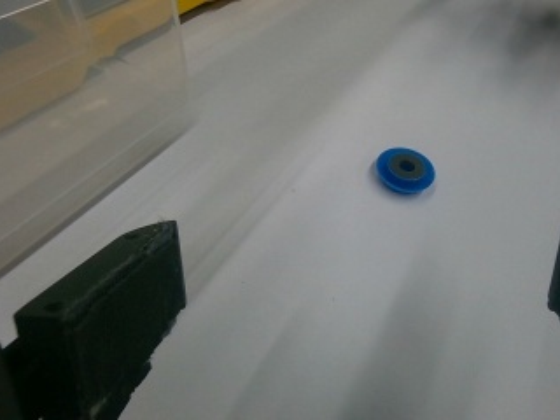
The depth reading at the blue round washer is 194 mm.
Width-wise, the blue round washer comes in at 29 mm.
